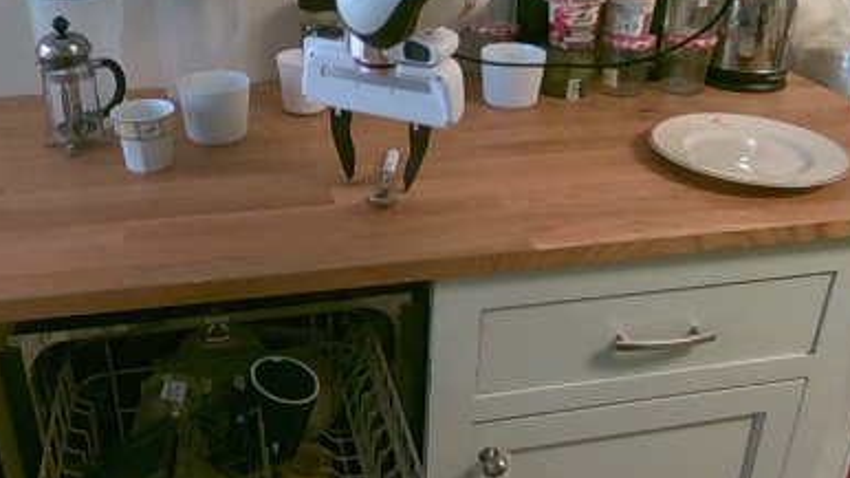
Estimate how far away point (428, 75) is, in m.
0.990
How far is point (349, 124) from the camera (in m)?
1.091
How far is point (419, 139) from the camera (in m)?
1.046
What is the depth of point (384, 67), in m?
1.008
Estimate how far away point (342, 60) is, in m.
1.041
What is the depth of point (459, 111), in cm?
101.8
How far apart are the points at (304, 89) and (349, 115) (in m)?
0.063
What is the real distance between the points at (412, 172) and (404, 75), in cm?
12.5
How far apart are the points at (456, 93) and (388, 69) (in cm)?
8.2
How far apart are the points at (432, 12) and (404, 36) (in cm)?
3.9
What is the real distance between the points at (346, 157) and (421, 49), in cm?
19.8
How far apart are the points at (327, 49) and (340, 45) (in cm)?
1.7
